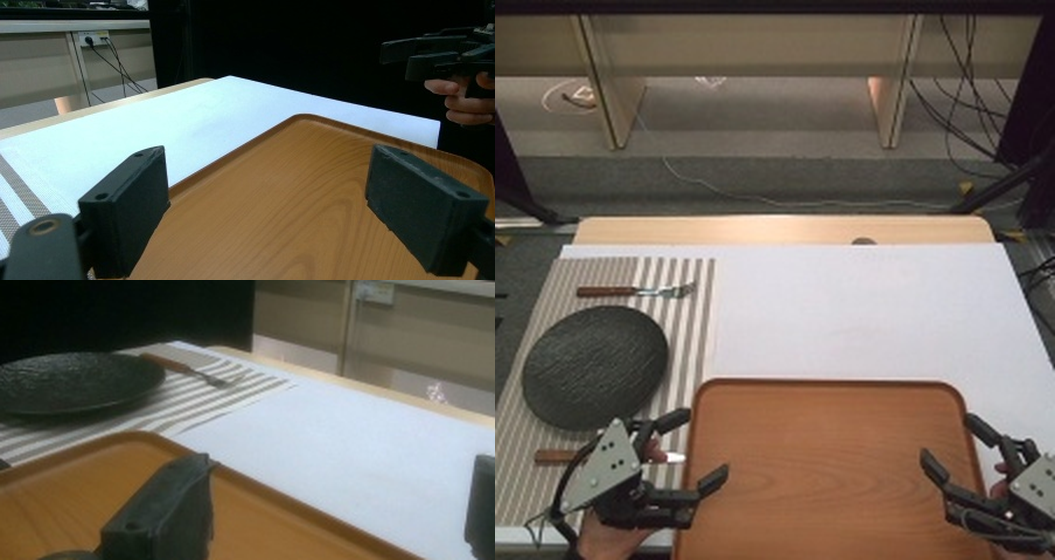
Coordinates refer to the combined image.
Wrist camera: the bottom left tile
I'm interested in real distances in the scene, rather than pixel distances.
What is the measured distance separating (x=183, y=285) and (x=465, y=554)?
0.791 metres

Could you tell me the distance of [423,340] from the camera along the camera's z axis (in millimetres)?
1568

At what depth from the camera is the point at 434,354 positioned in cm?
156.3

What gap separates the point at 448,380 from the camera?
5.138ft

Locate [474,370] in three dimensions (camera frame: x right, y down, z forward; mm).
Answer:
(870, -193, 1500)

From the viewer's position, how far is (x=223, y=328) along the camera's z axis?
1022mm

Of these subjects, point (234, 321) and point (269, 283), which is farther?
point (269, 283)

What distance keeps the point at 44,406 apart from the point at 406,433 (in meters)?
0.392

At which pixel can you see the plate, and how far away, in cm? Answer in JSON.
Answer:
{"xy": [65, 380], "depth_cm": 55.1}

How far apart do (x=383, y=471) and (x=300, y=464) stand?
3.10 inches

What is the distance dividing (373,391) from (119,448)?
37.8cm

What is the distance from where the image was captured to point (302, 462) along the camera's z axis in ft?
1.275

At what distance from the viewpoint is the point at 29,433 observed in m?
0.436

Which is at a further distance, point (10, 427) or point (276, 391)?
point (276, 391)

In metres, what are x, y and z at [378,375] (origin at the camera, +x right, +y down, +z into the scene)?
(0.547, -0.184, 1.693)

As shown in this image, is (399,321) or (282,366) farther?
(399,321)

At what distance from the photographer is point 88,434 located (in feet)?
1.419

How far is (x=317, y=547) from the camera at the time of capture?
0.901 ft
